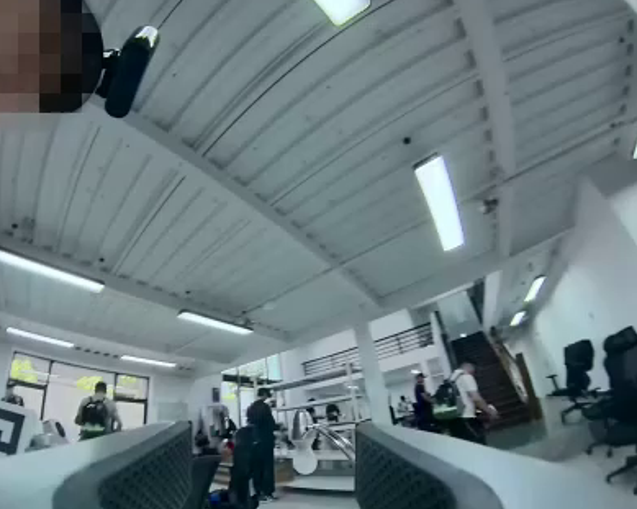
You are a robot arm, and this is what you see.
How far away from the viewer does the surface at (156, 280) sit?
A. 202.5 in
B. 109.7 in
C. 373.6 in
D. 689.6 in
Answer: B. 109.7 in
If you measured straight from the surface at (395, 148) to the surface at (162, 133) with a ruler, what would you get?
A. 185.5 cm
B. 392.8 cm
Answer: A. 185.5 cm
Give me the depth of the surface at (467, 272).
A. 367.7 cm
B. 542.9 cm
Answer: A. 367.7 cm
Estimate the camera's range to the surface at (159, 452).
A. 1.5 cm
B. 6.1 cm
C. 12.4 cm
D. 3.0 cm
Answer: B. 6.1 cm
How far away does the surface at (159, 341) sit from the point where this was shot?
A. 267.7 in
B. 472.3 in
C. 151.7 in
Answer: C. 151.7 in
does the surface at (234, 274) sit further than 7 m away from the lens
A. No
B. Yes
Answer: A. No
